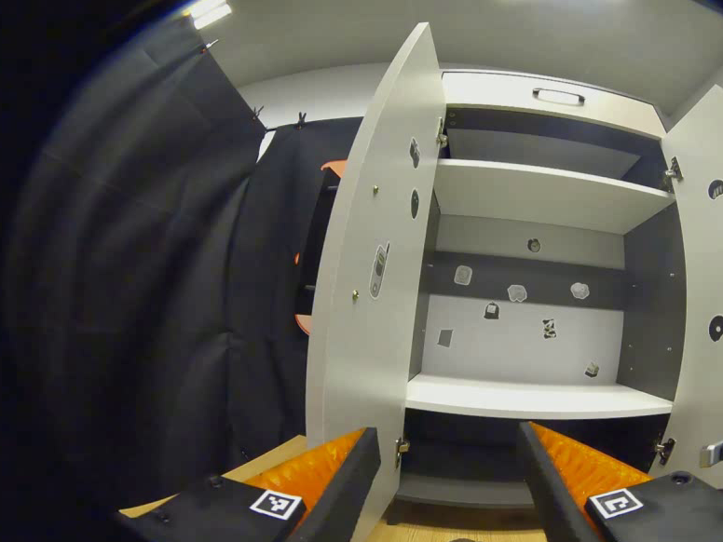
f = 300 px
[request] How far into the scene is pixel 295,340, counting from the camera? Measure in mm.
[reply] 1106
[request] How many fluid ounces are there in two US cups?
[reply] There are 16 US fluid ounces in two US cups.
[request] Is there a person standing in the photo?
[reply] No, there isn't.
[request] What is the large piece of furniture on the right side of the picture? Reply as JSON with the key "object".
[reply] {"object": "cabinet"}
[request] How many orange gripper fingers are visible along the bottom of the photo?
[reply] Two fingers
[request] Distance to the open cabinet seen at 533,397 exceeds distance to pixel 390,179 by how much? Measure in mm.
[reply] 127
